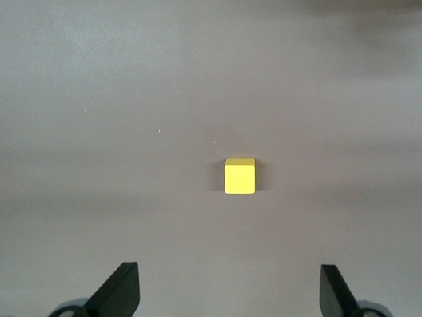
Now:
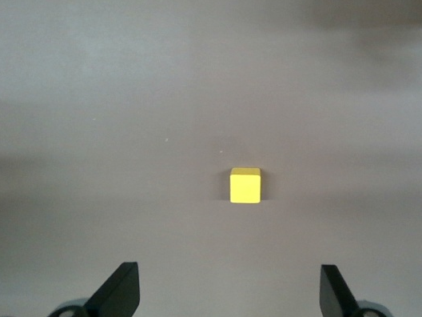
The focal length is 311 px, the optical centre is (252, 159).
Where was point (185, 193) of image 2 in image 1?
[179, 184]
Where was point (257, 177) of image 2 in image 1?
[252, 167]
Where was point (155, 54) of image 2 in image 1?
[145, 43]
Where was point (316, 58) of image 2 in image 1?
[310, 44]
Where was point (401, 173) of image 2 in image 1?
[398, 161]
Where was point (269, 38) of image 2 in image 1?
[262, 25]
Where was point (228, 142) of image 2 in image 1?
[222, 132]
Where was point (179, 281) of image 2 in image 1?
[176, 273]
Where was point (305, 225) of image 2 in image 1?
[302, 215]
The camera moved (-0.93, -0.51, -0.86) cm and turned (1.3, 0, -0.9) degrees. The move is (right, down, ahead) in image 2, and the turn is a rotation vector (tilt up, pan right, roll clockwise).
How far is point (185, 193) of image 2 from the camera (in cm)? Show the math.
Match in image 1: (179, 184)
Lens distortion: small
Without the rotation = (179, 184) rotated by (-1.3, 0, 0.9) degrees = (178, 190)
Parallax in x = 178 - 185 = -7 px, too small to triangulate
Depth by eye ~ 57.2 cm
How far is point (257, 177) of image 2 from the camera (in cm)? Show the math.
Match in image 1: (252, 167)
Lens distortion: small
Without the rotation = (252, 167) rotated by (-1.3, 0, 0.9) degrees = (252, 174)
Parallax in x = 252 - 257 = -5 px, too small to triangulate
Depth by eye ~ 50.8 cm
